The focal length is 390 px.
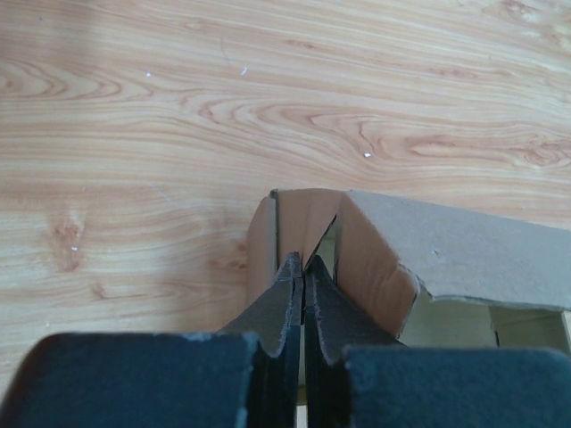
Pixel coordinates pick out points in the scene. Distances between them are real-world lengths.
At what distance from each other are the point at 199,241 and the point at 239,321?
145mm

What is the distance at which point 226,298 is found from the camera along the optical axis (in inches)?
8.59

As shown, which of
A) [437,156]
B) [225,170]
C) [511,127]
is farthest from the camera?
[511,127]

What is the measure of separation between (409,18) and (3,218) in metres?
0.351

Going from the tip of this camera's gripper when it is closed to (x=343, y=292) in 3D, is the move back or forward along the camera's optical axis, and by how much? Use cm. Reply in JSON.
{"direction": "back", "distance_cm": 3.9}

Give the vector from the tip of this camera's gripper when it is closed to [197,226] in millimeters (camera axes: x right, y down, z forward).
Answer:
(-58, -11, 78)

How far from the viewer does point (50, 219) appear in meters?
0.206

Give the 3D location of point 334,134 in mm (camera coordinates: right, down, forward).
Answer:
(36, -58, 280)

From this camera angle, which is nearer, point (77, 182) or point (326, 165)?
point (77, 182)

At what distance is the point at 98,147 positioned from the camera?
0.226 m

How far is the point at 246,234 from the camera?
0.769ft

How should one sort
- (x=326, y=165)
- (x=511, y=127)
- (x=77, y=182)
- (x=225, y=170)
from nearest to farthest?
(x=77, y=182) < (x=225, y=170) < (x=326, y=165) < (x=511, y=127)

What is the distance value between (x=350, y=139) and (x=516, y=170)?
0.161 m

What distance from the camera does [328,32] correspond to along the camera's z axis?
313mm

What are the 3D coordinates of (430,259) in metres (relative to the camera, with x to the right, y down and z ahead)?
(0.035, 0.011, 0.092)

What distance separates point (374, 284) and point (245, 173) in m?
0.166

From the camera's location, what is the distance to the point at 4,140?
213 mm

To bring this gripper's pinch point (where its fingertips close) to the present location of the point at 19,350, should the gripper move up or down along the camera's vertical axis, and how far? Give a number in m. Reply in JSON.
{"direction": "down", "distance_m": 0.045}

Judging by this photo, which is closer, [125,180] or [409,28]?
[125,180]

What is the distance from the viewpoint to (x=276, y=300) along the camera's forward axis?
97 millimetres

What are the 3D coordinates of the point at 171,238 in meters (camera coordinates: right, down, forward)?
(-0.064, 0.014, 0.221)

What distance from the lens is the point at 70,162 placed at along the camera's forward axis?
0.219 meters

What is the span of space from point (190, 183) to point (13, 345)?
117mm

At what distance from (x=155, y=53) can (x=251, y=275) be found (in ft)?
0.531

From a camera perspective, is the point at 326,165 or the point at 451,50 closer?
the point at 326,165

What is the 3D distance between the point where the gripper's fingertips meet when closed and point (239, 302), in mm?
83

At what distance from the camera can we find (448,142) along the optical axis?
31.3 cm
